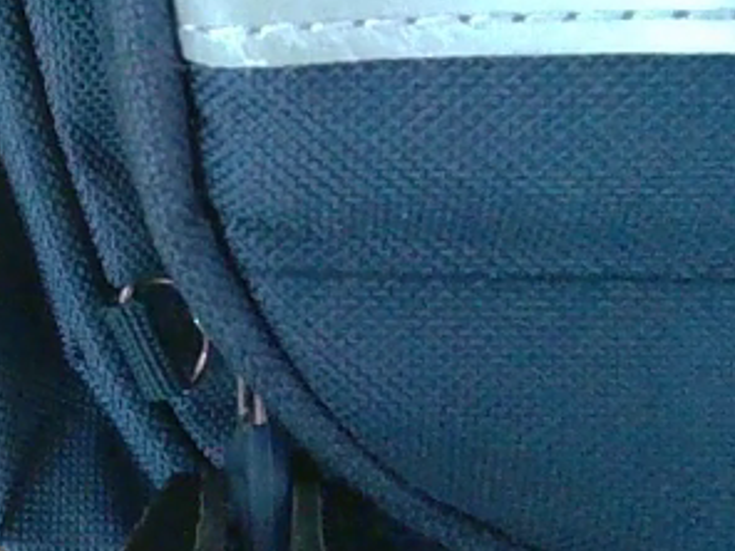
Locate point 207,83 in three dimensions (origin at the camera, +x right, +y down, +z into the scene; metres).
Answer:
(-0.013, -0.015, 0.075)

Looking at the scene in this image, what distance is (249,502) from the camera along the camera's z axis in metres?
0.087

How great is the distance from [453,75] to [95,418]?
2.33 inches

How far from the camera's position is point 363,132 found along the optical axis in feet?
0.253

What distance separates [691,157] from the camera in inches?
3.15

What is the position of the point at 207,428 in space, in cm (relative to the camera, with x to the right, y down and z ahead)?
(-1.7, 1.6, 10.1)

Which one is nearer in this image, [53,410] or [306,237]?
[306,237]

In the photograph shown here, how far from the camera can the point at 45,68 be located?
3.49 inches

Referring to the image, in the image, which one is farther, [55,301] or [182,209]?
[55,301]

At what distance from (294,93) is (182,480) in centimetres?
3.5

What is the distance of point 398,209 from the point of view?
81mm

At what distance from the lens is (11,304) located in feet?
0.332

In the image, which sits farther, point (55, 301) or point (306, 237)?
point (55, 301)

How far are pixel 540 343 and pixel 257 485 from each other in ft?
0.092

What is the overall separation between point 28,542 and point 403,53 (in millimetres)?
69

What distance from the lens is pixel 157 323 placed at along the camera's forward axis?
0.324 ft

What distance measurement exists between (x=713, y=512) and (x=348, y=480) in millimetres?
36

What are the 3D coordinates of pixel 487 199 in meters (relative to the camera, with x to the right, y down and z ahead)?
(0.010, -0.006, 0.081)

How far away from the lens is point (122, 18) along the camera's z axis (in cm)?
7.4

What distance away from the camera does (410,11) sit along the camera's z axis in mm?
73
